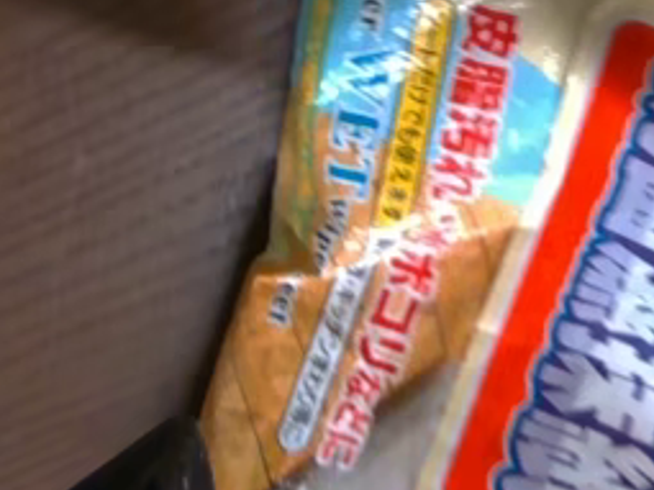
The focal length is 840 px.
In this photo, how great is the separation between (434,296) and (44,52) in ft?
0.242

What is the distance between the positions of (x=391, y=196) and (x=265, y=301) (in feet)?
0.090

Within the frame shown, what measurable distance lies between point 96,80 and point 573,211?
0.263ft

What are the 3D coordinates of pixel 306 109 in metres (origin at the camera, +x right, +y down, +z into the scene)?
(-0.002, -0.020, 0.123)

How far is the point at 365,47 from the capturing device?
0.115 m

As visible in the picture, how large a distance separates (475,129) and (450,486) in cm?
5.7

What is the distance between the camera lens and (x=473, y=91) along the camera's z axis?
0.379 ft

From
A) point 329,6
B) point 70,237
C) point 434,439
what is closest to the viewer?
point 329,6

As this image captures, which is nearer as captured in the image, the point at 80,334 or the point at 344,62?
the point at 344,62

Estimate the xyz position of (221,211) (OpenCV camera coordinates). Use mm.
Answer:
(-18, -6, 154)

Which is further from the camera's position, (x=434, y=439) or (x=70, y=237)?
(x=70, y=237)

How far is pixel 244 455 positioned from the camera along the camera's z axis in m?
0.142

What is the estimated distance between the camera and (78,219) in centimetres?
15.7

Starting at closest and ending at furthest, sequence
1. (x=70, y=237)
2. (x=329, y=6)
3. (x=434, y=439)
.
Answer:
(x=329, y=6) < (x=434, y=439) < (x=70, y=237)

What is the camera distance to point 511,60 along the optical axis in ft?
0.368

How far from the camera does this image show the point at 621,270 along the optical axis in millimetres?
121

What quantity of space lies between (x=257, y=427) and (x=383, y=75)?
61 millimetres

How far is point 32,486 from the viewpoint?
187mm

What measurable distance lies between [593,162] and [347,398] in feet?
0.179

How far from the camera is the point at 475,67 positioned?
11.4 cm

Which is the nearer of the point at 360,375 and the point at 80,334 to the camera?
the point at 360,375

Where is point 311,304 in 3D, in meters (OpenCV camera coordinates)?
(-0.002, 0.009, 0.135)

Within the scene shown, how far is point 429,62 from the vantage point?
0.114m
